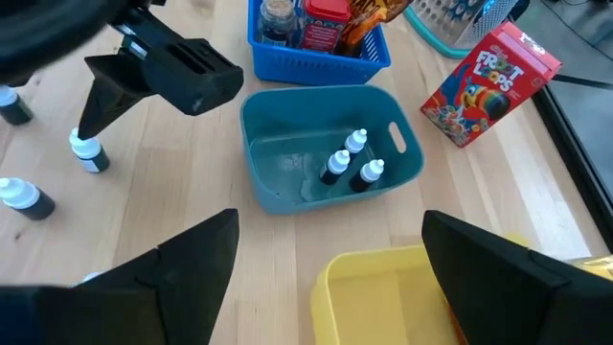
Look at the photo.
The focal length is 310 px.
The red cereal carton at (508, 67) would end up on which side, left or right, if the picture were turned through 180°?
Left.
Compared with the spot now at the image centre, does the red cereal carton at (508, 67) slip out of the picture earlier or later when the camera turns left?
Earlier.
